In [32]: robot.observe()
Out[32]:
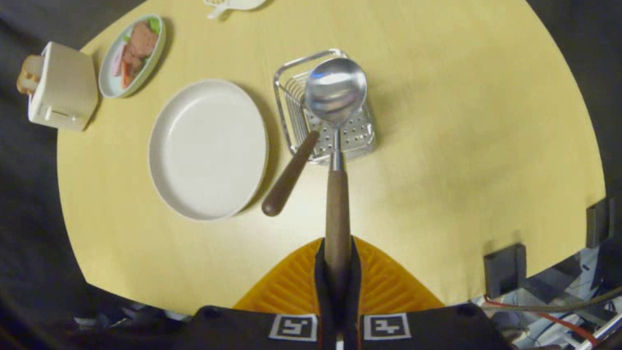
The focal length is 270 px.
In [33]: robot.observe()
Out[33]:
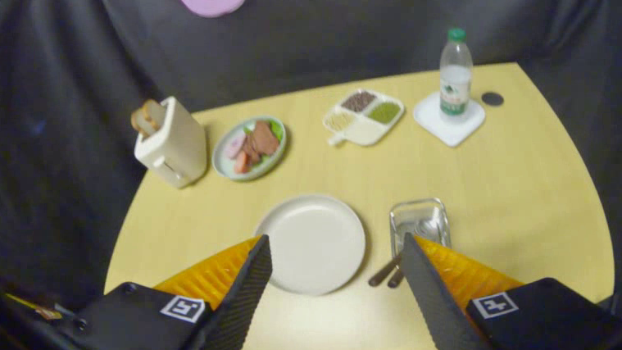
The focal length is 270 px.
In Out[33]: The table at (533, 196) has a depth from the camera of 350mm.
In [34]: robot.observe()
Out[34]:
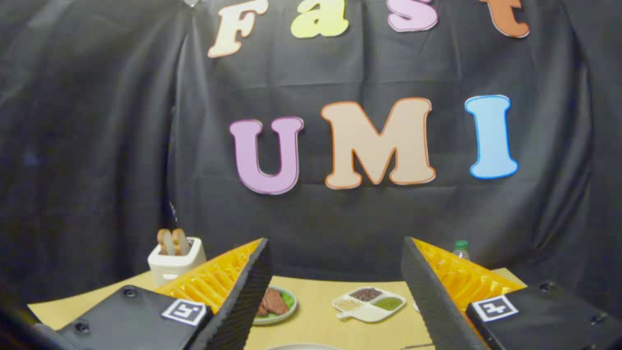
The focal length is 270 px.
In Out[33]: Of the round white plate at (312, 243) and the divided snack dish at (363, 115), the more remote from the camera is the divided snack dish.
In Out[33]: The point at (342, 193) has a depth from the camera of 508mm.
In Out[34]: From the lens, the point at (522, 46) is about 667mm away.
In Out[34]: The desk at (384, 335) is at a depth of 484mm.
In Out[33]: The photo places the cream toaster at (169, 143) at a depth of 564mm.
